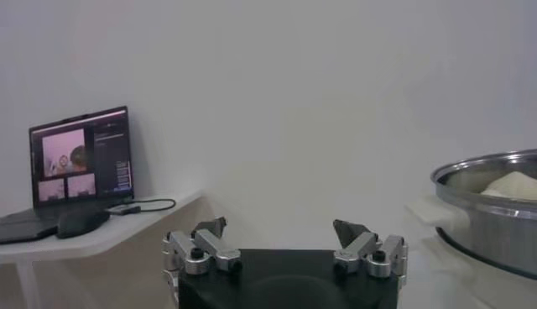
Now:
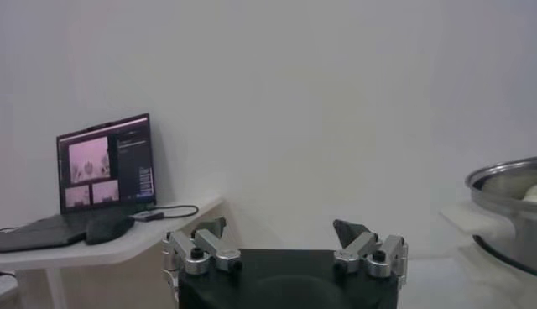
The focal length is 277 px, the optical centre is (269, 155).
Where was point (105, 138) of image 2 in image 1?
[81, 130]
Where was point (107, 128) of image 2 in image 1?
[84, 120]
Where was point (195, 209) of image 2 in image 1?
[173, 203]
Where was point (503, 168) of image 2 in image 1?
[465, 164]
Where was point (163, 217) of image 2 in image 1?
[139, 210]
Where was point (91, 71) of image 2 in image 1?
[67, 61]
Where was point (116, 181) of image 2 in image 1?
[92, 175]
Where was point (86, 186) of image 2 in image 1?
[61, 180]
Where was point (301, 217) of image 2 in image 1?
[280, 211]
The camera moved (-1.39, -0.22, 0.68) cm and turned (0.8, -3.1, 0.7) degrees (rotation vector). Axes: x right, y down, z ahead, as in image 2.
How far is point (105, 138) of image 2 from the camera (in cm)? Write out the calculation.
Match in image 1: (81, 130)
Lens distortion: small
With the camera's turn undone = (81, 130) rotated by (-0.8, 3.1, -0.7) degrees = (102, 137)
Parallax in x = 102 - 105 = -3 px, too small to triangulate
Depth by eye: about 80.9 cm
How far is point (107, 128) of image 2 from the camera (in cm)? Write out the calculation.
Match in image 1: (84, 120)
Lens distortion: small
With the camera's turn undone = (84, 120) rotated by (-0.8, 3.1, -0.7) degrees = (105, 127)
Parallax in x = 105 - 107 = -2 px, too small to triangulate
Depth by eye: about 80.9 cm
